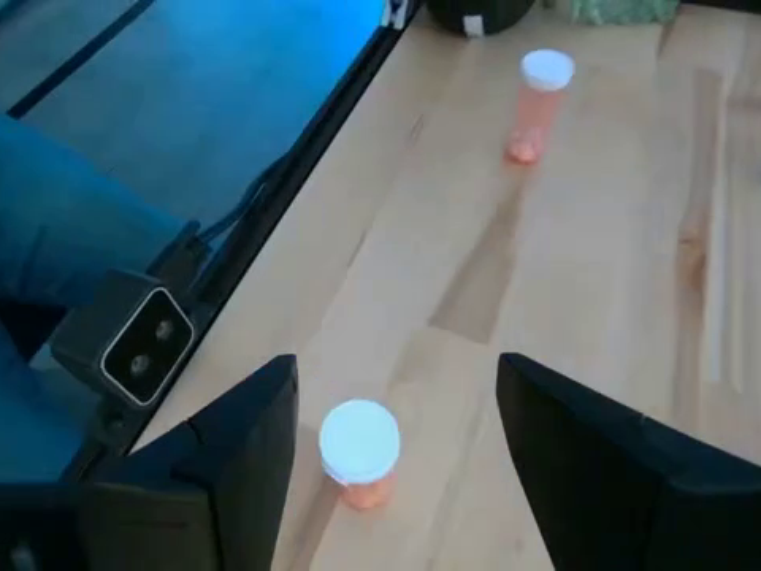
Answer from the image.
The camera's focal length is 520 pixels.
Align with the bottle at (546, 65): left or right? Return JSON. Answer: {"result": "right"}
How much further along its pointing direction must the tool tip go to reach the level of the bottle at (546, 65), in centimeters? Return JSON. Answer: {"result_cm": 20.0}
